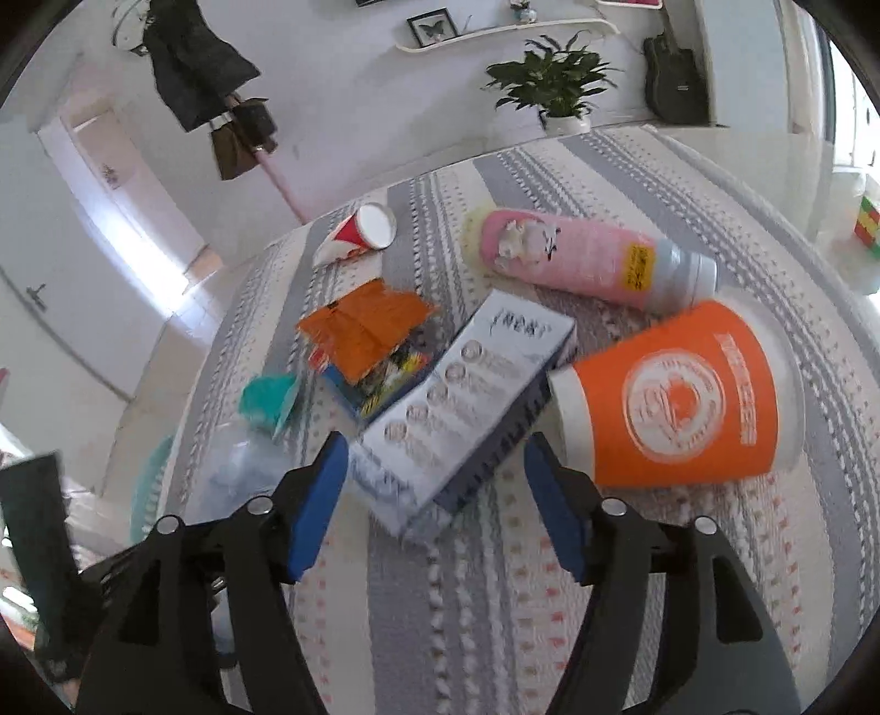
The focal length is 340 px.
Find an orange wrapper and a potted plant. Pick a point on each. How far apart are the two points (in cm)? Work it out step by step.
Orange wrapper: pixel (363, 330), depth ~ 23.0 cm
Potted plant: pixel (555, 77), depth ~ 86.3 cm
Offset across the image ~ 110.2 cm
Depth offset = 86.3 - 23.0 = 63.3 cm
Total distance = sqrt(offset across the image**2 + depth offset**2) = sqrt(110.2**2 + 63.3**2) = 127.1 cm
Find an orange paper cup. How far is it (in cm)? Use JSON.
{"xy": [687, 396], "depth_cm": 10.9}
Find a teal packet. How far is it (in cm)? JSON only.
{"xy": [269, 401], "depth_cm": 22.8}
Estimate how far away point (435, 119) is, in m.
1.25
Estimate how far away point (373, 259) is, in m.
0.33
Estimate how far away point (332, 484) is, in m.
0.10
